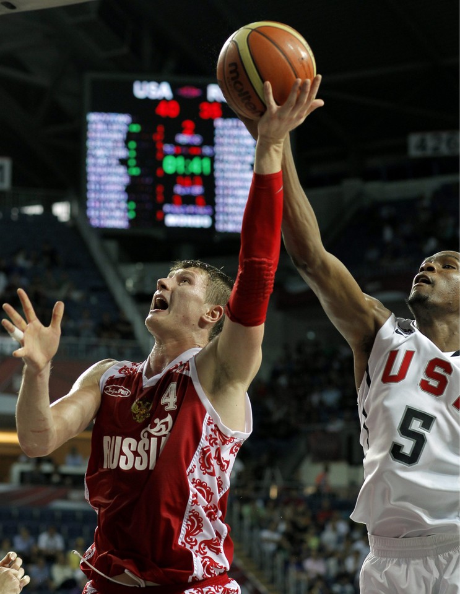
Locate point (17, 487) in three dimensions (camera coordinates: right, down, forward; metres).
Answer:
(-3.38, 3.03, 13.98)

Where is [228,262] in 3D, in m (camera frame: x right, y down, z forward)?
(-0.03, -0.88, 22.62)

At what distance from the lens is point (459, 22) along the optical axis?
17797mm

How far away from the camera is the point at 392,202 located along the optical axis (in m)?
22.3

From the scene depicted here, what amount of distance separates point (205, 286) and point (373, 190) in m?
20.1

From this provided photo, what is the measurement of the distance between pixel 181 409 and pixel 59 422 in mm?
406

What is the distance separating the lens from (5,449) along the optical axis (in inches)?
834

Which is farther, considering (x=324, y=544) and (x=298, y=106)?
(x=324, y=544)

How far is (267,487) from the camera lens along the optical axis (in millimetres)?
15023

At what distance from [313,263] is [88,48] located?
18566 mm

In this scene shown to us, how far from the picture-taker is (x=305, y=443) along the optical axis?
17797 mm

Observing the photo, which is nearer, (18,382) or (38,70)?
(18,382)

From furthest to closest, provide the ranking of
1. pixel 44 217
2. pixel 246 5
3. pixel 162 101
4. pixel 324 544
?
pixel 44 217 → pixel 162 101 → pixel 324 544 → pixel 246 5

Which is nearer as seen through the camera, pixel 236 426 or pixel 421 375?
pixel 236 426

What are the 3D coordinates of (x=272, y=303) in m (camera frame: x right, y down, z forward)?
(1.10, 0.17, 22.66)

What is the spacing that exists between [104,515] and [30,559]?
30.5 ft

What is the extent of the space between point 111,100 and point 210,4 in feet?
24.1

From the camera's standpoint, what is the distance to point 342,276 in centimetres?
337

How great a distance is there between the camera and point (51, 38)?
69.2 feet

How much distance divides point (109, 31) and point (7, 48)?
9.16ft

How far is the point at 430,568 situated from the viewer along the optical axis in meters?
3.21

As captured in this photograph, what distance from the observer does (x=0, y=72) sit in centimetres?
2123

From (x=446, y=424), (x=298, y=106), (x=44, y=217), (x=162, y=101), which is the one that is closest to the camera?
(x=298, y=106)
